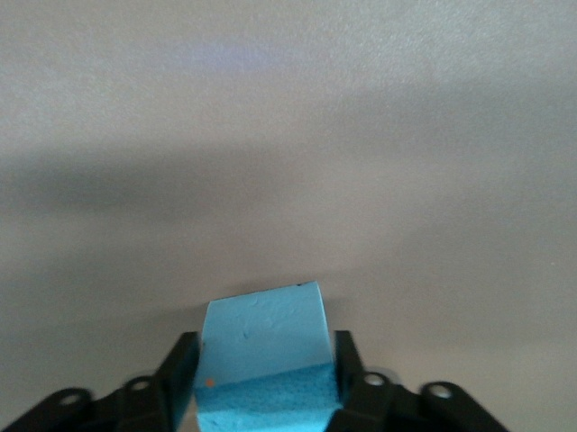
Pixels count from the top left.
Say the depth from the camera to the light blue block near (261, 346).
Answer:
0.146 m
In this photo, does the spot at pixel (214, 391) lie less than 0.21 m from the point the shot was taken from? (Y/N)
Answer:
Y
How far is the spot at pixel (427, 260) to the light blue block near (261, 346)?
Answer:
0.095 m
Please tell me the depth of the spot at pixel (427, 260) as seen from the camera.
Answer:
0.180 m
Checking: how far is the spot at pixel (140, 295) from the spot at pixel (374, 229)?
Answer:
0.124 m
